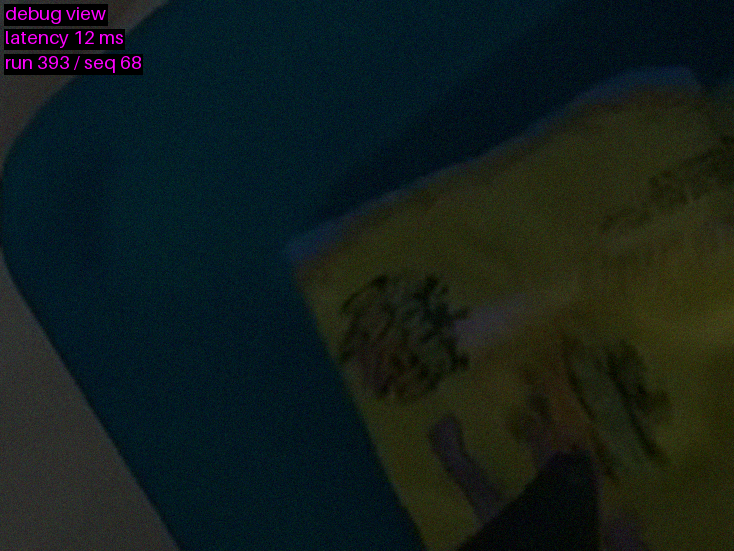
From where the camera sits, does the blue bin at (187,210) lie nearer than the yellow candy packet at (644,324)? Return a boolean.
false

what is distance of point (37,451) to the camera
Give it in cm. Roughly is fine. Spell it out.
twenty-five centimetres

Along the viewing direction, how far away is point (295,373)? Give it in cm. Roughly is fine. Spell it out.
twenty centimetres

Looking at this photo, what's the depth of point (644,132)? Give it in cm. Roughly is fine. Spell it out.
seventeen centimetres

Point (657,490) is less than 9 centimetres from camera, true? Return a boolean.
false

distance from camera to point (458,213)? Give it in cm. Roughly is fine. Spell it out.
nineteen centimetres

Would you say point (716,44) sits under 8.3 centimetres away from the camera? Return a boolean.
false

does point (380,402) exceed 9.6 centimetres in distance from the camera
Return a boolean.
true

